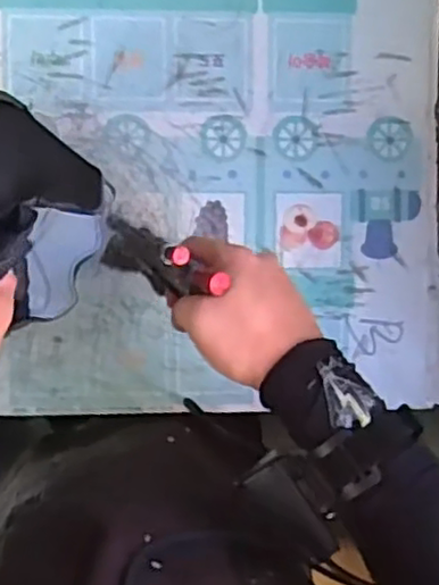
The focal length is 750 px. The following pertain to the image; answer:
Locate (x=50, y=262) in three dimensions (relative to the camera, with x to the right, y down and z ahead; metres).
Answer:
(-0.142, -0.025, 0.645)

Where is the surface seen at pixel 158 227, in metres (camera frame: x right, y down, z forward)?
(-0.053, -0.058, 0.670)

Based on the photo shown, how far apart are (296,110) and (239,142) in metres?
0.06

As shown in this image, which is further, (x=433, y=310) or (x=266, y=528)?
(x=433, y=310)

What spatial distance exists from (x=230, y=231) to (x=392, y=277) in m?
0.15

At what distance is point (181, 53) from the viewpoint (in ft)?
2.16

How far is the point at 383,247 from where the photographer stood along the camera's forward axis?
67.4 cm

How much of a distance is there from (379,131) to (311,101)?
67 millimetres

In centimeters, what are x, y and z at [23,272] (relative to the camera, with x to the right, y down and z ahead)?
(-16.3, -1.7, 63.5)

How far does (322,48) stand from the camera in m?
0.66

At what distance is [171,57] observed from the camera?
65.7 centimetres

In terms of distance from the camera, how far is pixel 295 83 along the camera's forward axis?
66.1cm

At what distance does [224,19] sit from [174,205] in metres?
0.17

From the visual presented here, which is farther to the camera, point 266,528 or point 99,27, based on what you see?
point 99,27

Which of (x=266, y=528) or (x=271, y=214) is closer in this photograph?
(x=266, y=528)

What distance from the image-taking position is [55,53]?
65.8 centimetres

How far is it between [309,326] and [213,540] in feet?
0.49

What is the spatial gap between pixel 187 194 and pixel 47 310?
168 mm

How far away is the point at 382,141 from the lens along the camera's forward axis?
66.4 cm

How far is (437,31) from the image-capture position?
655mm

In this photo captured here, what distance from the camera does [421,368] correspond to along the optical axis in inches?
26.90
